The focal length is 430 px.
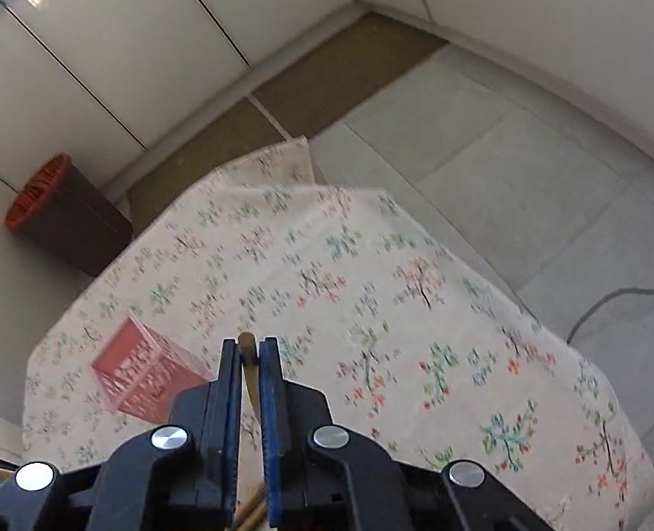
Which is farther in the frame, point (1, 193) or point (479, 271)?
point (1, 193)

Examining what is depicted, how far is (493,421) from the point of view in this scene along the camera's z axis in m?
0.301

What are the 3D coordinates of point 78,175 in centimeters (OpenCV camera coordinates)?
(-63.7, -23.6, 97.3)

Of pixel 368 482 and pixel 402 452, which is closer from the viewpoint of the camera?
pixel 368 482

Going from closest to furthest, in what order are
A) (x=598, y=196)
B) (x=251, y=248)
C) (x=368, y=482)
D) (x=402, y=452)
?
(x=368, y=482), (x=402, y=452), (x=251, y=248), (x=598, y=196)

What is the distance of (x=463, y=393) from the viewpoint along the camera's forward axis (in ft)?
1.060

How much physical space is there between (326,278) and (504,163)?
0.489 metres

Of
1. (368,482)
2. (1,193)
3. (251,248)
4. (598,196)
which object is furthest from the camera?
(1,193)

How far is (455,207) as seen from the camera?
2.429 feet

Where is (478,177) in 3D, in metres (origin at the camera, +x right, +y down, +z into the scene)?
(0.283, -0.156, 0.751)

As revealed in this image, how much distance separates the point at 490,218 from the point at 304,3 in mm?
871

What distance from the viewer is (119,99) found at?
1.064 meters

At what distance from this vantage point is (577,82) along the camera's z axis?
62.3 cm

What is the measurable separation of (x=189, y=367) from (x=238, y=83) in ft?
3.459

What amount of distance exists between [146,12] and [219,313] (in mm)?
926

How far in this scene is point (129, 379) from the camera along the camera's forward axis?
40.7cm

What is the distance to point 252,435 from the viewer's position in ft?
1.243

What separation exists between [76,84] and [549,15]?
1.144 meters

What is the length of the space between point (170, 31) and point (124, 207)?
0.563m

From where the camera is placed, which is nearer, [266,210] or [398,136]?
[266,210]

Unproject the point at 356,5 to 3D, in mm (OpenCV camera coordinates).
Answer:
(123, -812, 1190)

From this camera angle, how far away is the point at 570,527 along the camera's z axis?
23.0 centimetres

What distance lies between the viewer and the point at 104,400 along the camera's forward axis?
34.2 cm
